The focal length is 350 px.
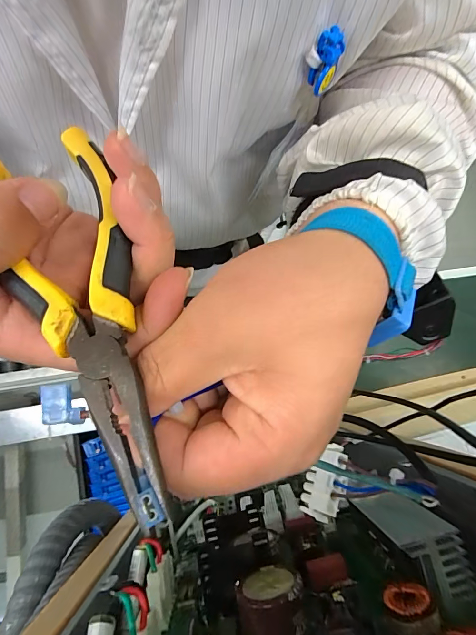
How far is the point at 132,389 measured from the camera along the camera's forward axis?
12.0 cm

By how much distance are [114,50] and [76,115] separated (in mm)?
46

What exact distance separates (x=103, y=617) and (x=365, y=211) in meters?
0.218

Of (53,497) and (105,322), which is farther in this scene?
(53,497)

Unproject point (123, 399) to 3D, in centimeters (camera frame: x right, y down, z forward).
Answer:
(-3.9, 2.8, 11.9)

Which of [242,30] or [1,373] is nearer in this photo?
[242,30]

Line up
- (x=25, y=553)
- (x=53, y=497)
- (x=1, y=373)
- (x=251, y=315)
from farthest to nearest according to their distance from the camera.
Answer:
(x=53, y=497), (x=25, y=553), (x=1, y=373), (x=251, y=315)

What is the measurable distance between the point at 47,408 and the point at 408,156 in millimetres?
202

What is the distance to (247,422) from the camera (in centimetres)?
12.2

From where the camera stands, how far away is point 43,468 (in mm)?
1098

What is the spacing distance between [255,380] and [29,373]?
651 millimetres

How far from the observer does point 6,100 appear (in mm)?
206

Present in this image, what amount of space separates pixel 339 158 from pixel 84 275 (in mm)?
144

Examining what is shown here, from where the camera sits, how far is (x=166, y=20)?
16.5cm

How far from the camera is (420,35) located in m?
0.191

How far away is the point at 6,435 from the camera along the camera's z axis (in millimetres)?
805

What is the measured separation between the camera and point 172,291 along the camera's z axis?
131 millimetres

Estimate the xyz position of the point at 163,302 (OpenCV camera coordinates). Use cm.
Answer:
(-2.8, -0.6, 13.2)

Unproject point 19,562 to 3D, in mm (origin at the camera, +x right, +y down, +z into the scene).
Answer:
(-613, 688, 976)

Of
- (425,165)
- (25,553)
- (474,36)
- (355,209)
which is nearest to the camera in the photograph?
(355,209)

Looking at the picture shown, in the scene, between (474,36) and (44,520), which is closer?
(474,36)

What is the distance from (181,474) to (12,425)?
2.904ft

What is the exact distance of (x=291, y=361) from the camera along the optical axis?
11.7cm
